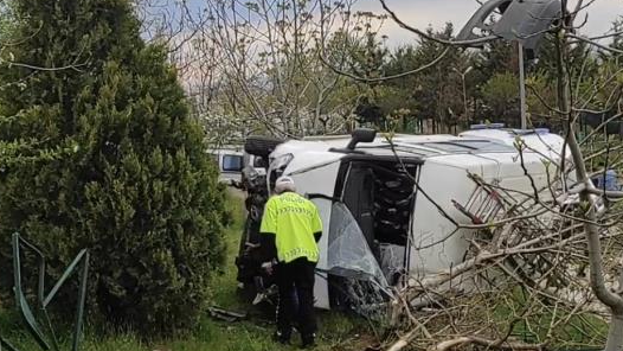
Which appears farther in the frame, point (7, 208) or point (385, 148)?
point (385, 148)

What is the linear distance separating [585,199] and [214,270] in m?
4.45

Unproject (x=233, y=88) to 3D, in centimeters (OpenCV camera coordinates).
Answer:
(-140, -158, 1604)

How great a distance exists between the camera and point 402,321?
834 centimetres

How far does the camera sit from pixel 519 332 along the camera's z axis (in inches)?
349

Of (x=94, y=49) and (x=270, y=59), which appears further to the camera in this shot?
(x=270, y=59)

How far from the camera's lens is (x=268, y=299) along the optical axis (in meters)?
9.50

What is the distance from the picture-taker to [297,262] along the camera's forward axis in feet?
27.3

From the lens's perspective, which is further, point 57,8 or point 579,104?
point 57,8

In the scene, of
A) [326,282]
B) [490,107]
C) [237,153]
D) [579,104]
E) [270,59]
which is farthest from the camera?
[490,107]

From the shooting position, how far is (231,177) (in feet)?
82.5

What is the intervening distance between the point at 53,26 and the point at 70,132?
37.5 inches

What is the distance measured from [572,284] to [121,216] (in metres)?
3.94

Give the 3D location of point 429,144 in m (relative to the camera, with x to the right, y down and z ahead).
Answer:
(1.36, -0.36, 10.18)

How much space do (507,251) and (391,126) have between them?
111 centimetres

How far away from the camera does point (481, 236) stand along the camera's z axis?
9.64 m

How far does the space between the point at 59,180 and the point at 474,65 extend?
25.8 m

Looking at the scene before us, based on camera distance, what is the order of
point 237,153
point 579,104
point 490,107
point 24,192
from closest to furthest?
point 579,104
point 24,192
point 237,153
point 490,107

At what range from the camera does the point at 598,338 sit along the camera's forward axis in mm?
8752

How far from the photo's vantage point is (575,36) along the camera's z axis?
3.88 meters

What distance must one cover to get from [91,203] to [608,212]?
4134 mm

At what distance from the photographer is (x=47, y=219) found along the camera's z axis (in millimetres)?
7499

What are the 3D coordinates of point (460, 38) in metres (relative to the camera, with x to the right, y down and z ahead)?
(0.72, -0.67, 4.29)
